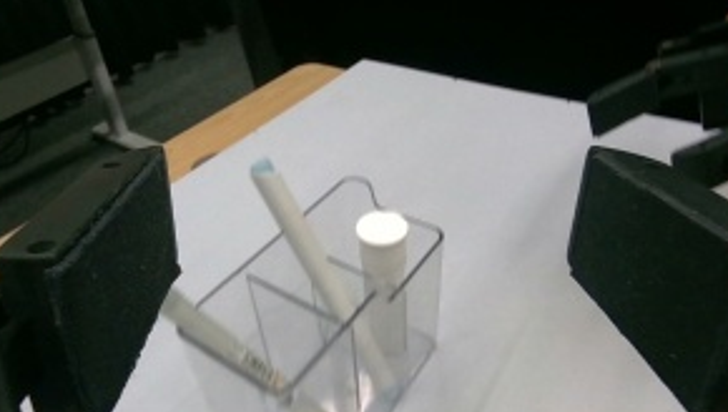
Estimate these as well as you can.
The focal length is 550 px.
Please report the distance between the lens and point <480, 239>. Around 408 mm.
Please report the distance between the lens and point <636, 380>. Around 307 mm.
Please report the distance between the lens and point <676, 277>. Around 85 mm.
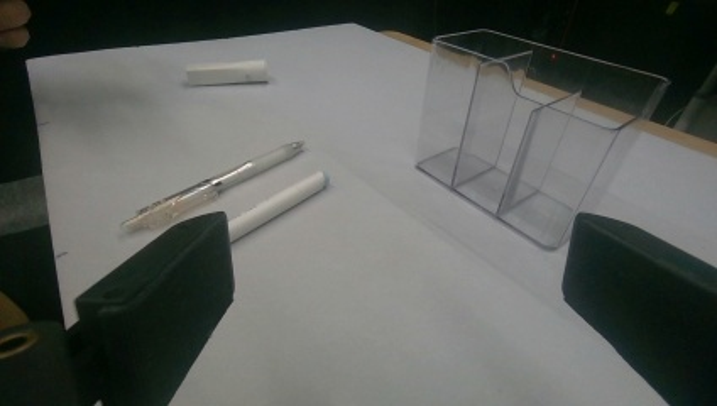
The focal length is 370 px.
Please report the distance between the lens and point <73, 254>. Around 210 mm.
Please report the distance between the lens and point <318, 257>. Around 219 mm.
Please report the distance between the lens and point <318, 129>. Around 350 mm.
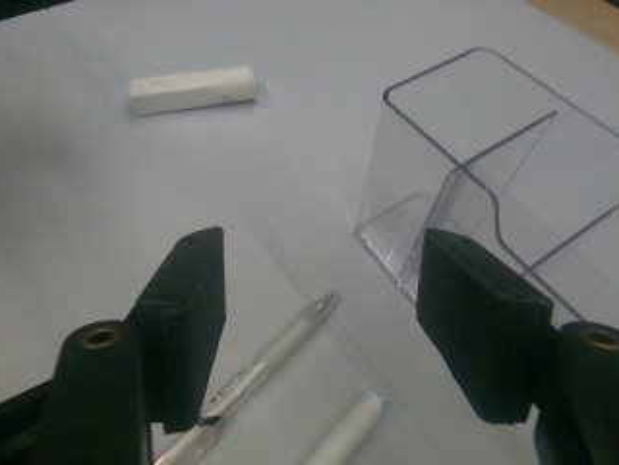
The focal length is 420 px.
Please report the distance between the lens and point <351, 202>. Around 269 mm.
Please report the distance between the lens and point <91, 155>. Around 277 mm.
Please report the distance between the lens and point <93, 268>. Around 233 mm.
